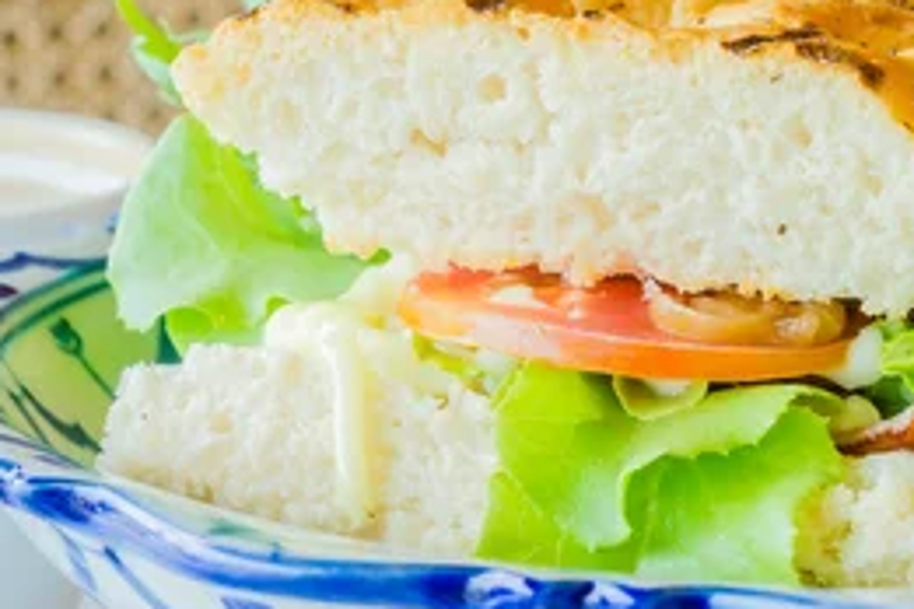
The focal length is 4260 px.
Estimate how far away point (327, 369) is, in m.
0.586
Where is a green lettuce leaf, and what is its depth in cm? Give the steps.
Location: (656, 477)
Edge pixels: (495, 477), (838, 477)
Apparent size = 838 - 495 = 343 px
Actual size ≈ 4.5 cm
Depth = focal length × actual size / apparent size = 4260 × 4.5 / 343 = 55.9 cm
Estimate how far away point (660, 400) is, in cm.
57.2
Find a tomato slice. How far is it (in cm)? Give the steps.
Location: (628, 327)
Edge pixels: (400, 302), (849, 348)
Apparent size = √((849 - 400)² + (348 - 302)²) = 451 px
Actual size ≈ 6.1 cm
Depth = focal length × actual size / apparent size = 4260 × 6.1 / 451 = 57.6 cm
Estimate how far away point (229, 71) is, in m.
0.589
